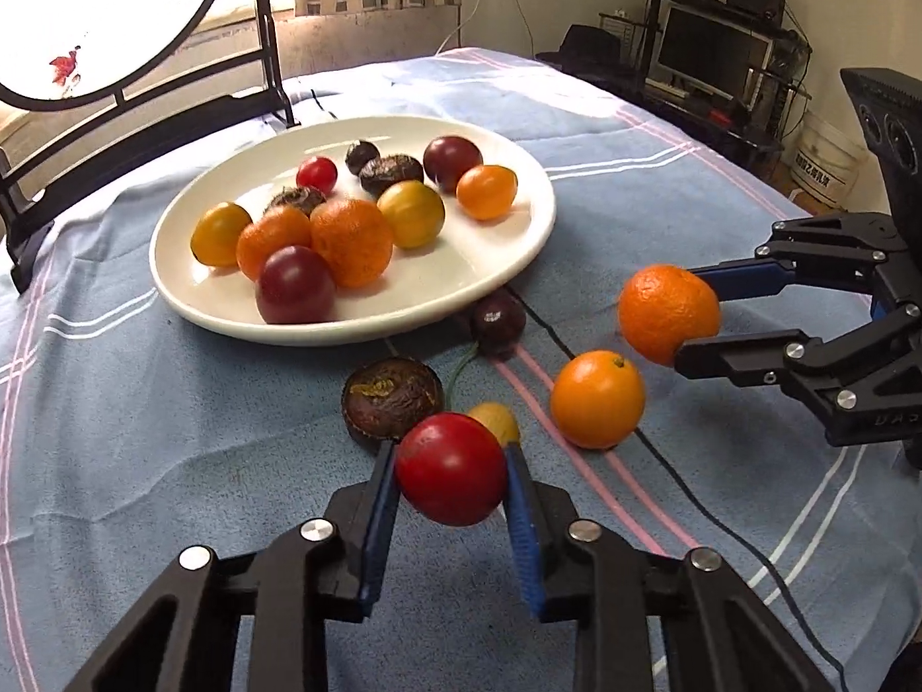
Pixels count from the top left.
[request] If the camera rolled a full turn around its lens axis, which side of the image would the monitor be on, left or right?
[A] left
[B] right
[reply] B
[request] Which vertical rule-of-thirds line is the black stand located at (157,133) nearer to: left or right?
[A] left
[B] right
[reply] A
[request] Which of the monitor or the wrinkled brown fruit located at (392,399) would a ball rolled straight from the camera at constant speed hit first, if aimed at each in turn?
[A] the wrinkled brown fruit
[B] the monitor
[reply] A
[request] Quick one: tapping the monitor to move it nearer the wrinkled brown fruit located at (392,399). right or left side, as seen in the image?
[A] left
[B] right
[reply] B
